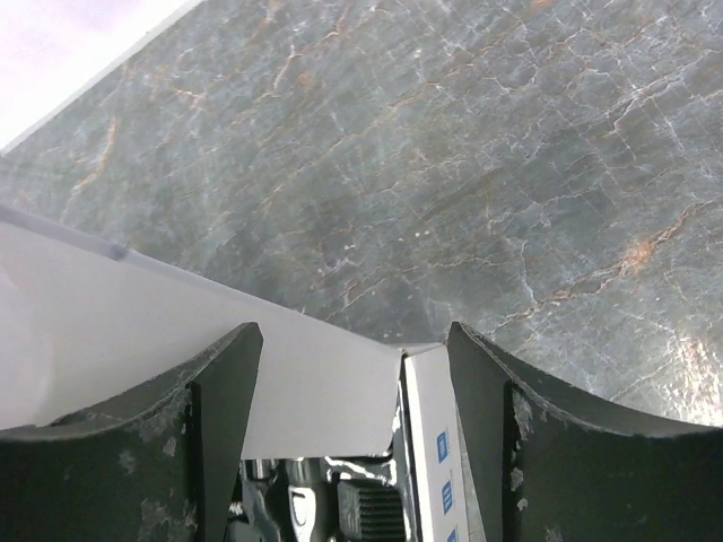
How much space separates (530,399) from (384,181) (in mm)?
264

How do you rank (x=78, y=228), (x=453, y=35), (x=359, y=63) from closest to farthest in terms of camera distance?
(x=453, y=35) → (x=359, y=63) → (x=78, y=228)

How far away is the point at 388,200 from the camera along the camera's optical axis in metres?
0.329

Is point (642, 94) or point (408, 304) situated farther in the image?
point (408, 304)

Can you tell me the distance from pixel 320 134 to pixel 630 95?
21.9 cm

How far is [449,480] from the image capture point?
0.270 meters

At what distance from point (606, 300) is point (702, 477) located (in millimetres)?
233

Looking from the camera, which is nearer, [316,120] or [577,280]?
[577,280]

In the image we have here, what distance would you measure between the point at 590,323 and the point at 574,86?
0.142 meters

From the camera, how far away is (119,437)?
63 mm

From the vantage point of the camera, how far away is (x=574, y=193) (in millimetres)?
262

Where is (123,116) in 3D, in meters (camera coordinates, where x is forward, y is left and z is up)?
(0.519, 0.279, 0.184)

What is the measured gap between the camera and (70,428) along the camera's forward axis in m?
0.067

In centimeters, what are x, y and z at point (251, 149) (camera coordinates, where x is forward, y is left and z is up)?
(40.5, 9.9, 11.3)

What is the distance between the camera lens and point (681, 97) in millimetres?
235

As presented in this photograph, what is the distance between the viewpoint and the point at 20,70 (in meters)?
0.557

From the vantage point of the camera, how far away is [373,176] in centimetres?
33.6

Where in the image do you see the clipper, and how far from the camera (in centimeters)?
(299, 506), 30.2 centimeters
